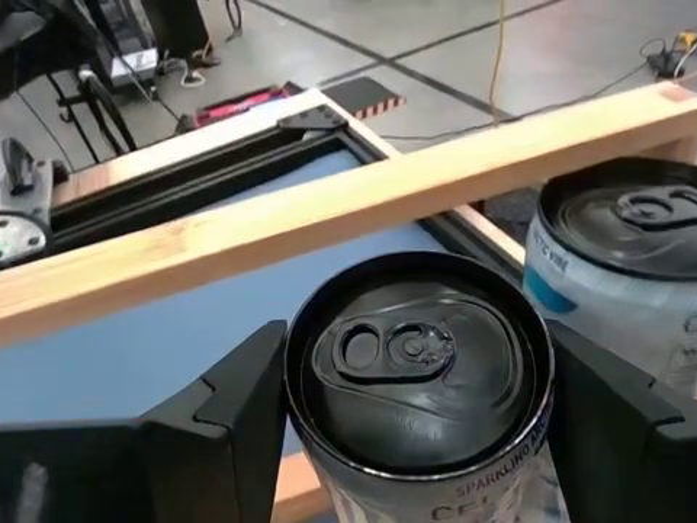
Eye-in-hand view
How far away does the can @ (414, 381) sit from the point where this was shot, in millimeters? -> 85 mm
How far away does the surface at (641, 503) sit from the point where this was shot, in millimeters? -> 62 mm
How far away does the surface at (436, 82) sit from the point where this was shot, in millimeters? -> 2447 mm
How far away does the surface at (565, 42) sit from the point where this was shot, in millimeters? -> 2563 mm
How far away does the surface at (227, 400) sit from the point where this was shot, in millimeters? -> 68 mm
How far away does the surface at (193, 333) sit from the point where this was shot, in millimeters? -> 329 mm
